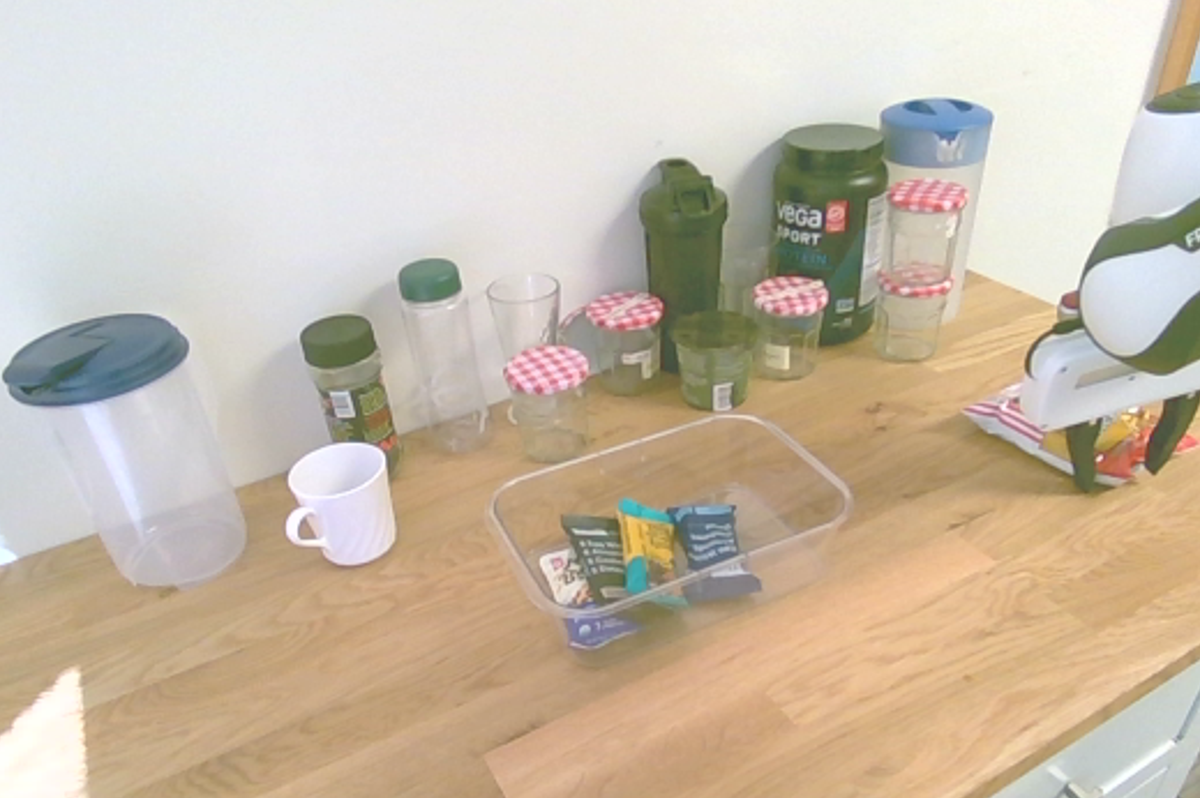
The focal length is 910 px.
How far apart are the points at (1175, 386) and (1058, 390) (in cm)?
10.5
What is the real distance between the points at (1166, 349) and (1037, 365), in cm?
17.4
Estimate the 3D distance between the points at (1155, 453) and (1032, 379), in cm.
18.4
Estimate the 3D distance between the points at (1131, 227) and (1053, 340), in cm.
16.4
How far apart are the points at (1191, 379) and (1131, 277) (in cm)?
24.9
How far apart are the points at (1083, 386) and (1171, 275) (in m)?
0.211
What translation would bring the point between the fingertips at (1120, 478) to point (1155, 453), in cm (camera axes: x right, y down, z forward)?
2.8, -2.3, -0.6
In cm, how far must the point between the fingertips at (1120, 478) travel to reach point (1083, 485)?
4.6
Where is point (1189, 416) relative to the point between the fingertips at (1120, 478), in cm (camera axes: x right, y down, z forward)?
2.9, -5.2, -5.3
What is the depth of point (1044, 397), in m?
0.727
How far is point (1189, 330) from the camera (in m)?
0.532
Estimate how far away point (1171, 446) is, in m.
0.795
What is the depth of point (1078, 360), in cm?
70.7
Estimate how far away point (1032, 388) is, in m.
0.735
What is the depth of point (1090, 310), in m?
0.583
